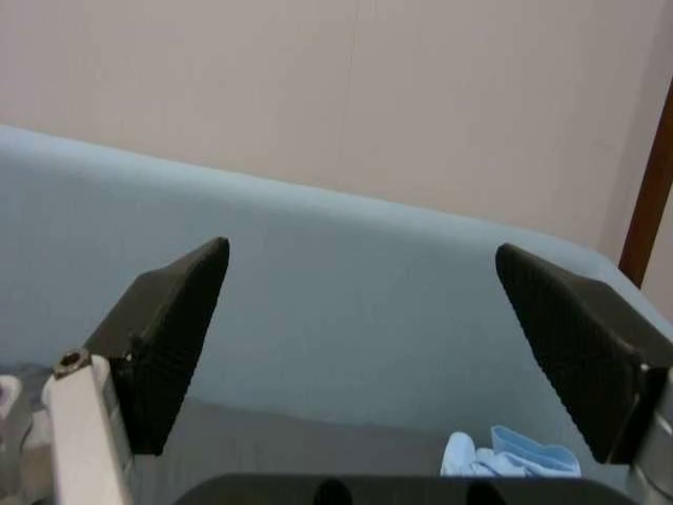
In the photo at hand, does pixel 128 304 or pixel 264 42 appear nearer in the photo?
pixel 128 304

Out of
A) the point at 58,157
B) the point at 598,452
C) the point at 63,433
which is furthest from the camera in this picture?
the point at 58,157

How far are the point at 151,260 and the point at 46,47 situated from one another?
40.1 cm

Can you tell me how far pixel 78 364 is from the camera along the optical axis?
0.238 ft

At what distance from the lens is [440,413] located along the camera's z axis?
0.792m

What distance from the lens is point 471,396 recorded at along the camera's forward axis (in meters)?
0.788

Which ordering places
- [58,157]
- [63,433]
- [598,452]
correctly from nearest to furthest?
[63,433] → [598,452] → [58,157]

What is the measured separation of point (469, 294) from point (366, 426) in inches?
12.78

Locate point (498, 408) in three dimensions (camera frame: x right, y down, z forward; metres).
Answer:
(0.394, 0.271, 0.795)

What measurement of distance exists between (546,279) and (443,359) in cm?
71.9

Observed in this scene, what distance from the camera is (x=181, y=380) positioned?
9.3 cm

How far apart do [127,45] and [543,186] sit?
0.978 m

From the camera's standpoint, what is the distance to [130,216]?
70.6 cm

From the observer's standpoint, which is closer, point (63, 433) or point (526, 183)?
point (63, 433)

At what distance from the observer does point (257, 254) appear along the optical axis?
0.726m

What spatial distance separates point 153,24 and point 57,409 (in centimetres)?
80.6

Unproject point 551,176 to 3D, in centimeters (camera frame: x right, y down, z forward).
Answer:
(53.8, -14.5, 82.4)

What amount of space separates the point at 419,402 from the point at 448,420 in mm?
80

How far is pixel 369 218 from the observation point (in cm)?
72.7

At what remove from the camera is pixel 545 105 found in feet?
2.546

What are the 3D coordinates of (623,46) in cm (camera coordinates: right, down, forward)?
(64.7, -34.7, 74.4)

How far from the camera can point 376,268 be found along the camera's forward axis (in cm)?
73.7

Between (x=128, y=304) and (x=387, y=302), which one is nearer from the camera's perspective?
(x=128, y=304)
